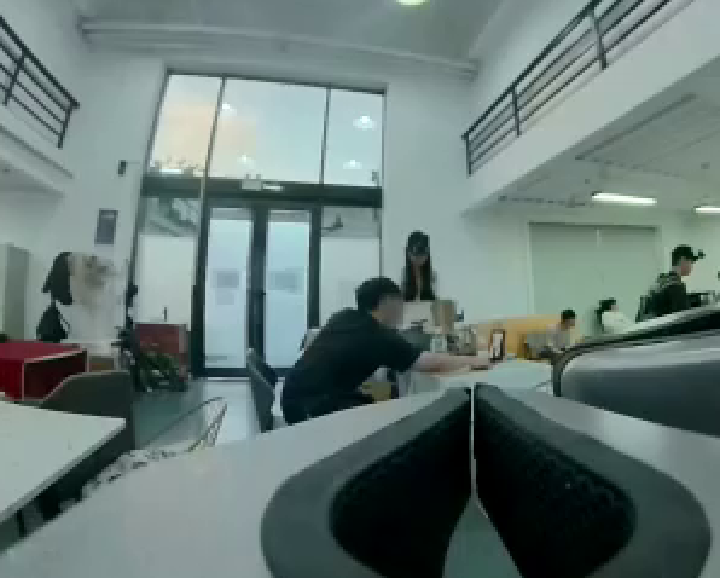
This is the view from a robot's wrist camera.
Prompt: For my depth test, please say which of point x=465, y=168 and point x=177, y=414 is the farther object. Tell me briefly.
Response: I'd go with point x=465, y=168.

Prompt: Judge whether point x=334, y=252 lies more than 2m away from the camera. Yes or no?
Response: Yes.

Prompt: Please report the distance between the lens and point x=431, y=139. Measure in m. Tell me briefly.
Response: Around 5.11m.

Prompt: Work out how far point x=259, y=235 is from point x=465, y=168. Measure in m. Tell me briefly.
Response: The distance is about 3.16m.

